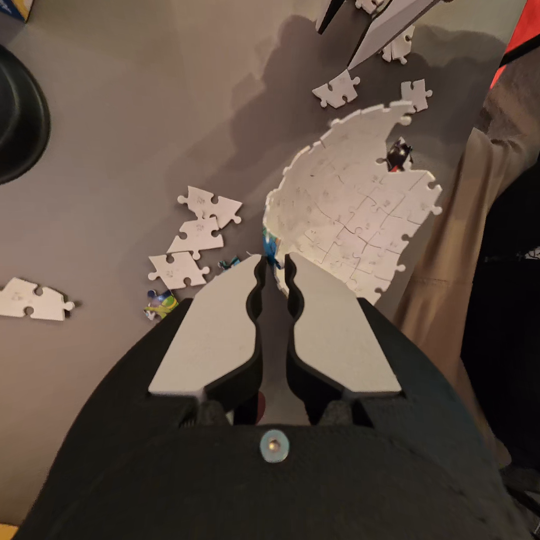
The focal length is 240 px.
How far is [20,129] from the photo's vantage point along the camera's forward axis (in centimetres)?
14.9

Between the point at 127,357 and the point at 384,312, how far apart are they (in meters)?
0.227

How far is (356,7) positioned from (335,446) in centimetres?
31.4

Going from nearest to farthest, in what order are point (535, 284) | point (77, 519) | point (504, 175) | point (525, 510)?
point (77, 519), point (535, 284), point (504, 175), point (525, 510)

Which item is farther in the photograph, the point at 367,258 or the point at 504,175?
the point at 504,175

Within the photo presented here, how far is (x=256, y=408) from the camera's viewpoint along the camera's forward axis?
20.3cm

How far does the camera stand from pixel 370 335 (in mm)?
77

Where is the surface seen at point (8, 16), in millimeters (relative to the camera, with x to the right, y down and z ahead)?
(-155, -150, 154)

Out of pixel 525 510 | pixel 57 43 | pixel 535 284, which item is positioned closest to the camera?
pixel 57 43

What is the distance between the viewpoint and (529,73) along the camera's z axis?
4.178 feet

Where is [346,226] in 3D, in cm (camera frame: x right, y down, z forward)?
(6.0, -3.4, 18.9)

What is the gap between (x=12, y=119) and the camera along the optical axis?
0.479 feet

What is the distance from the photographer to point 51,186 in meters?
0.162

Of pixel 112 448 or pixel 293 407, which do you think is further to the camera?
pixel 293 407

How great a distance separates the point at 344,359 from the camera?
0.228 ft

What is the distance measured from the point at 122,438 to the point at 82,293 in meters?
0.150

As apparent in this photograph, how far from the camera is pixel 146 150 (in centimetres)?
17.6

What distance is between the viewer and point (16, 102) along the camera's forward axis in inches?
5.77

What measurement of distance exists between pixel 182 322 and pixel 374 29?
0.212 m

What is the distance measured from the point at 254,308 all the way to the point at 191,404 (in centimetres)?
4.4

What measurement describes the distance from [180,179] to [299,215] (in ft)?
0.301

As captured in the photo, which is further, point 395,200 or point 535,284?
point 535,284

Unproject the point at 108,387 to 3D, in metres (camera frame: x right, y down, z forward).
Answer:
(-0.042, 0.031, 0.064)
